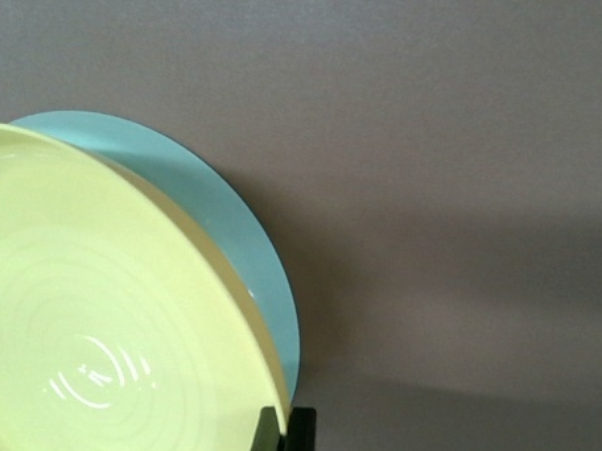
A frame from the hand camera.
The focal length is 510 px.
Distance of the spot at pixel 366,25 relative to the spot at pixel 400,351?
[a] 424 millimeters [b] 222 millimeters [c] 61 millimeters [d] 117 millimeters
[d] 117 millimeters
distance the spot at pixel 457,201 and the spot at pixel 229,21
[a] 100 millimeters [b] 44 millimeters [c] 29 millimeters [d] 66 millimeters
[a] 100 millimeters
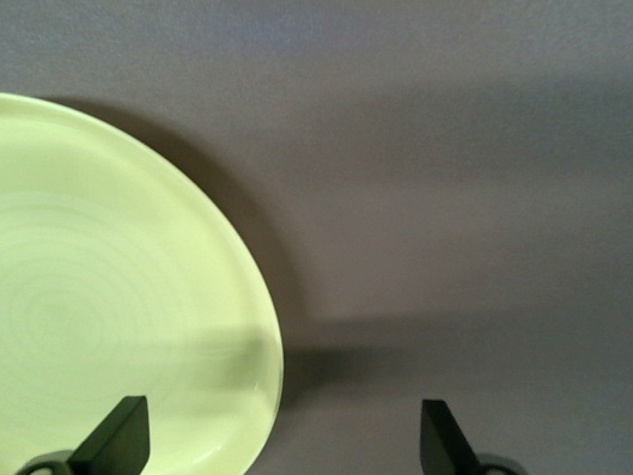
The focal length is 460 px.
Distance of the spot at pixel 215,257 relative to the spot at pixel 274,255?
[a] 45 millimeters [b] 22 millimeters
[b] 22 millimeters
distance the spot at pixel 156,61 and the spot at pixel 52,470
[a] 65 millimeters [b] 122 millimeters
[b] 122 millimeters
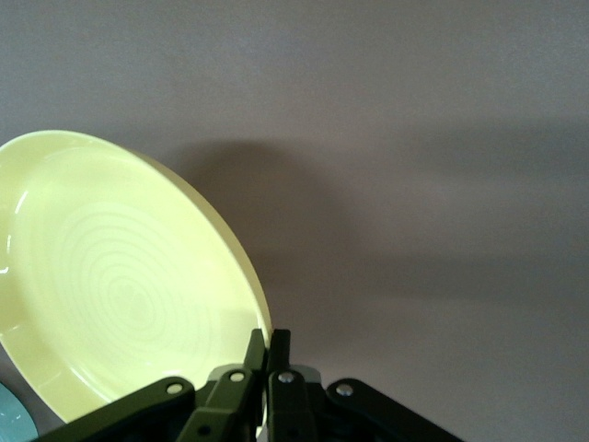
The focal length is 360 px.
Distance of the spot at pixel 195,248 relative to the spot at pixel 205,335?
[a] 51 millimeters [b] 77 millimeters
[a] 51 millimeters
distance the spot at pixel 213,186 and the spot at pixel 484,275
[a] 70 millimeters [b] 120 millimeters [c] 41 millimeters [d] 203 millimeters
[d] 203 millimeters
